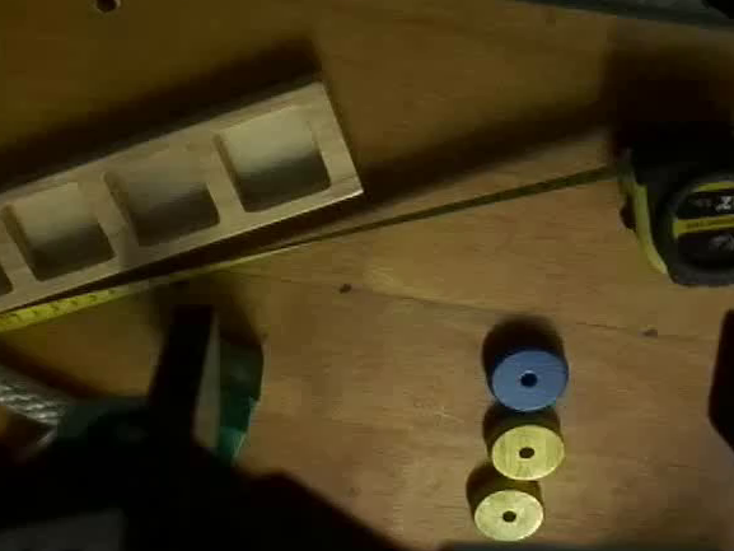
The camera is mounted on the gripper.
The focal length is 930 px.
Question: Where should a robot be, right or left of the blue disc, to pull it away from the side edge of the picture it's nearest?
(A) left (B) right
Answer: (A)

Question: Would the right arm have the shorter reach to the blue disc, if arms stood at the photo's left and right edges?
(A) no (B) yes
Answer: (B)

